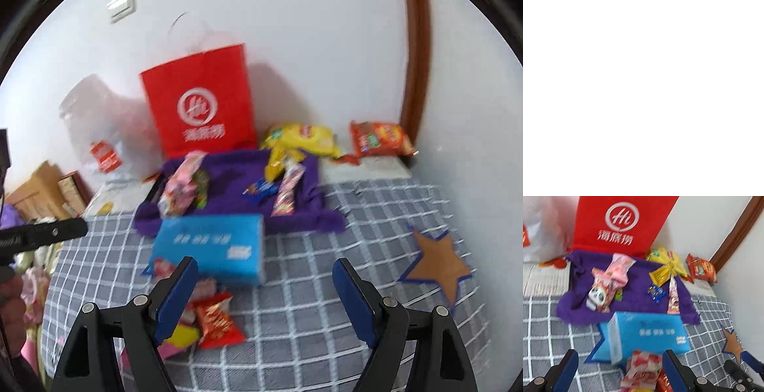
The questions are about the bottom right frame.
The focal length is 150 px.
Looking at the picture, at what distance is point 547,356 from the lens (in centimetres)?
19.4

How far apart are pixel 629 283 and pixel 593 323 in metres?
0.17

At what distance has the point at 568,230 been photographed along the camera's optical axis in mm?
393

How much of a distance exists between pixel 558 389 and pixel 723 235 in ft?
2.70

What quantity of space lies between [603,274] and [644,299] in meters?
0.14

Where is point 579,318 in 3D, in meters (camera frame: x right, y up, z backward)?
(-0.115, -0.042, -0.241)

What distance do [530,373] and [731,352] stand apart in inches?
22.32

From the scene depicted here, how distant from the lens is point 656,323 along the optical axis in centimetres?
27.4

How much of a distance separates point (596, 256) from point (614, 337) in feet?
0.81

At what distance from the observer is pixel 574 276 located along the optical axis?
316 millimetres

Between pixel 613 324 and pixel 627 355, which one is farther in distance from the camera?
pixel 613 324

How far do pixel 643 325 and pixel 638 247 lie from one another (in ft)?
0.83

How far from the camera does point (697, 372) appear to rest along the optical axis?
31.1cm

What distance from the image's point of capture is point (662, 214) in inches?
13.55

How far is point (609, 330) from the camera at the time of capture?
0.28 meters

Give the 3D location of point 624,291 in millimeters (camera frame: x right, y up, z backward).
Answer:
(-49, 6, -371)

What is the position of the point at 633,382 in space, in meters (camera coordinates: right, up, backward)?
(-0.013, -0.148, -0.213)

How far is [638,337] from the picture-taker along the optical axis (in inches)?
9.38

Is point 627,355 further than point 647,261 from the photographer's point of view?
No

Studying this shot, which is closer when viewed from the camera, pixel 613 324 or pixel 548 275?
pixel 613 324

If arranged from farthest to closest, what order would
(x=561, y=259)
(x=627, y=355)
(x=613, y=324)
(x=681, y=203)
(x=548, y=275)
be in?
(x=681, y=203) → (x=561, y=259) → (x=548, y=275) → (x=613, y=324) → (x=627, y=355)

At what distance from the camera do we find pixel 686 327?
0.39 m

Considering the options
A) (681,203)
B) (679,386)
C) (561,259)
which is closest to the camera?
(679,386)
